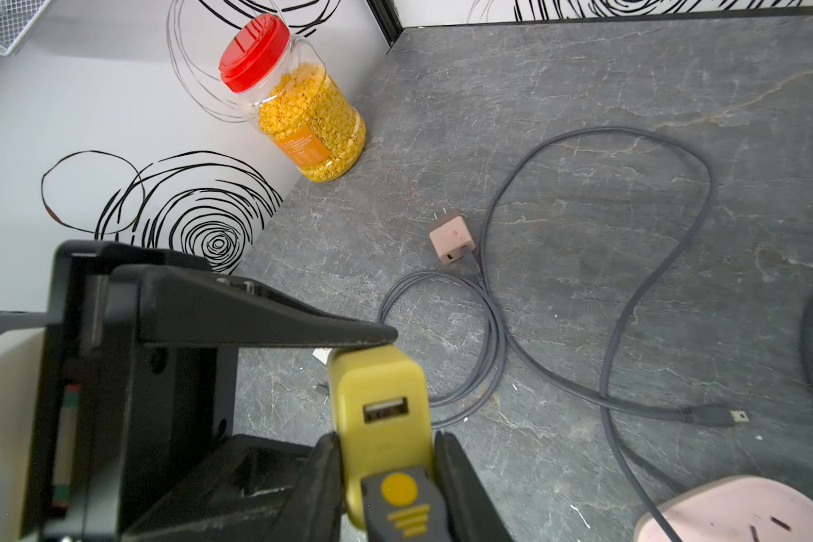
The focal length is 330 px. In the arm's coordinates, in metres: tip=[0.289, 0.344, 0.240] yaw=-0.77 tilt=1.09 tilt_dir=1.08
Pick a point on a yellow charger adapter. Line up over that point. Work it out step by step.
Yellow charger adapter: pixel (380, 403)
Where the gripper would land: (389, 450)
Offset right in the image ≈ 0.005 m, after correcting for the viewing angle (in raw pixels, the point is left of the landing spot)
Offset up in the image ≈ 0.009 m
Image right, in the arm's axes = (cos(yaw), sin(yaw)) = (cos(-0.77), sin(-0.77)) = (0.718, -0.696)
Image up, in the arm's axes = (-sin(yaw), cos(yaw)) = (0.696, 0.718)
Move = offset right × image right + offset up × image up = 0.005 × (0.718, -0.696) + 0.009 × (0.696, 0.718) = (0.010, 0.003) m
New position = tip + move = (0.289, 0.344) + (0.010, 0.003) = (0.299, 0.347) m
Distance to move = √(0.010² + 0.003²) = 0.010 m
Already lined up (within 0.02 m)? 0.010 < 0.02, so yes
